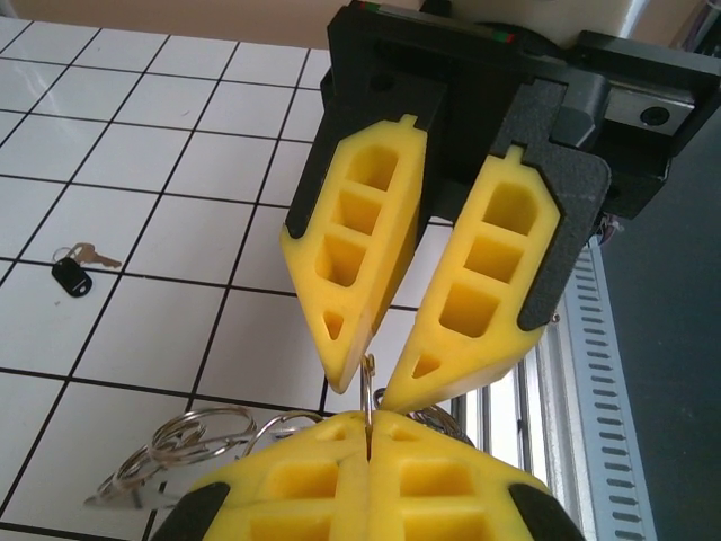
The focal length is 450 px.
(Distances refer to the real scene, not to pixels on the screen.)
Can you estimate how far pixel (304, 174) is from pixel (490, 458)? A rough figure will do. It's about 3 in.
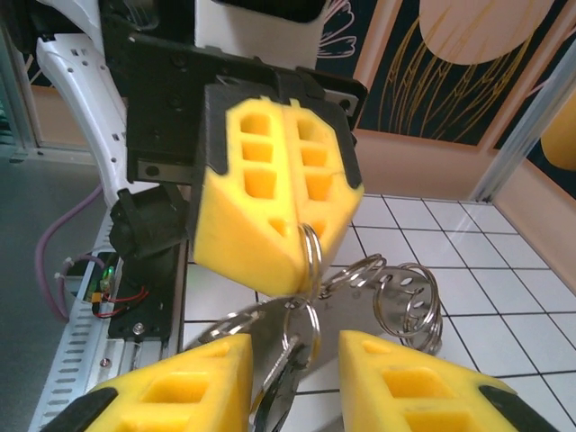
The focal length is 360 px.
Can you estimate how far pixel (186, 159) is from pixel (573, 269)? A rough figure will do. It's about 33 in.
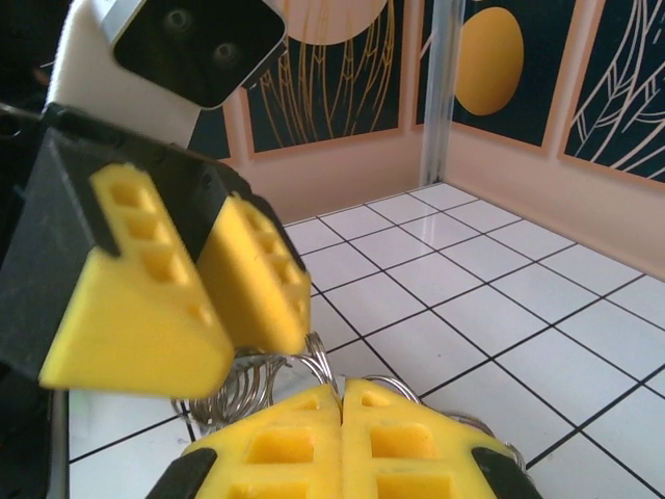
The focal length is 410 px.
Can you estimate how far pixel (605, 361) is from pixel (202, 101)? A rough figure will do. It's about 18 in.
